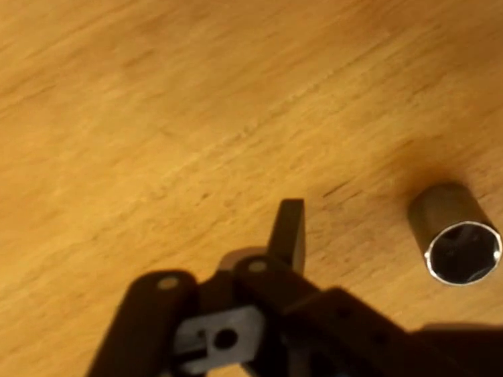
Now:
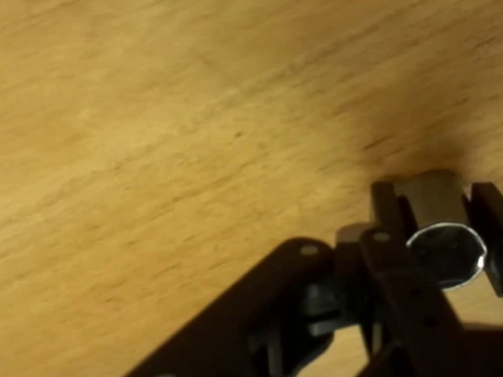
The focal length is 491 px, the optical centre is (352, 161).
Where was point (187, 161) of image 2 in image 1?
[159, 225]
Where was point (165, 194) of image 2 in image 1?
[141, 258]
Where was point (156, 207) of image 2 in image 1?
[135, 271]
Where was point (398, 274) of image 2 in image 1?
on the gripper
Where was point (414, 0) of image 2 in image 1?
[350, 59]
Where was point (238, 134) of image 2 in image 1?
[203, 195]
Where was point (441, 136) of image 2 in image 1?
[393, 176]
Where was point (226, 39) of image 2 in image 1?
[181, 112]
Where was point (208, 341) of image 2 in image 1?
on the gripper
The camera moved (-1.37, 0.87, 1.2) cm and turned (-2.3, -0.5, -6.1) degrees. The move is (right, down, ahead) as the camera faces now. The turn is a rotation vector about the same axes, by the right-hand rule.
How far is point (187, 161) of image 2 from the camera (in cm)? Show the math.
In image 1: (159, 225)
Lens distortion: small
Corrected for the turn = (159, 225) rotated by (2.3, 0.5, 6.1) degrees = (160, 184)
Disparity in x = 160 − 187 = -27 px
Pixels from centre = 160 − 352 = -192 px
Depth = (focal length × move right − pixels from centre × move ahead) / disparity = (491 × (-1.37) − (-192) × 1.2) / (-27) = (-672.67 − (-230.4)) / (-27) = -442.27 / (-27) = 16.4 cm
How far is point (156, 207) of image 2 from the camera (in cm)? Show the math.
In image 1: (135, 271)
Lens distortion: small
Corrected for the turn = (135, 271) rotated by (2.3, 0.5, 6.1) degrees = (132, 227)
Disparity in x = 132 − 156 = -24 px
Pixels from centre = 132 − 352 = -220 px
Depth = (focal length × move right − pixels from centre × move ahead) / disparity = (491 × (-1.37) − (-220) × 1.2) / (-24) = (-672.67 − (-264)) / (-24) = -408.67 / (-24) = 17.0 cm
